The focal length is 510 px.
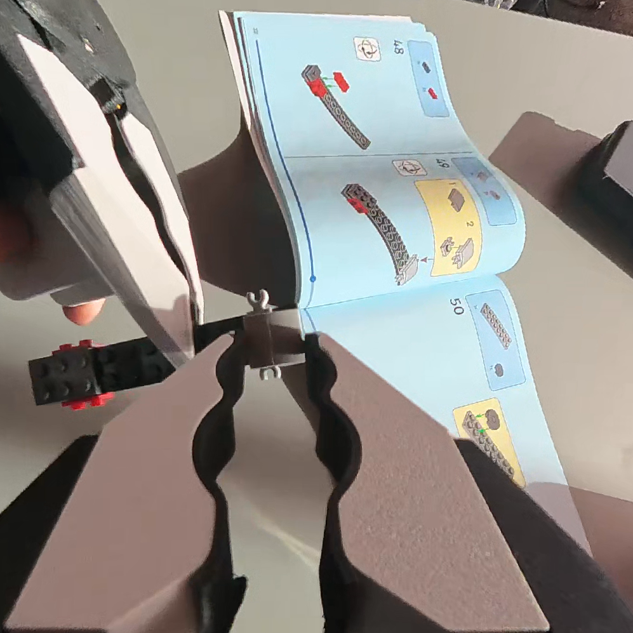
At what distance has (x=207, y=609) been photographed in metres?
0.07

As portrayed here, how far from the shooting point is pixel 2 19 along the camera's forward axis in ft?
0.47

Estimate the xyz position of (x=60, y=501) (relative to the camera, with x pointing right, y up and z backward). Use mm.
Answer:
(-41, -30, -75)

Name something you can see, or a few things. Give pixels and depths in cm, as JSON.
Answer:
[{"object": "desk", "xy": [596, 373], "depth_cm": 31.3}, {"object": "instruction booklet", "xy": [385, 201], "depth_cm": 27.5}]

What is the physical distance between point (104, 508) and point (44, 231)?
113 mm

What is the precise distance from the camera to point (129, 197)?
157 mm

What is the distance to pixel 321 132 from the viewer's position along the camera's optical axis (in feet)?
1.01

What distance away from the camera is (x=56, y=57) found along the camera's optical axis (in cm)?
16.0

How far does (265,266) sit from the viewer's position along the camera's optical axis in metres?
0.27

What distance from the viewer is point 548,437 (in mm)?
287

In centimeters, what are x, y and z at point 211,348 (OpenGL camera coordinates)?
(-2.6, -0.9, -12.3)

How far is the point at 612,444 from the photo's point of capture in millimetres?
299

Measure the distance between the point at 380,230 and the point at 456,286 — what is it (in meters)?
0.06
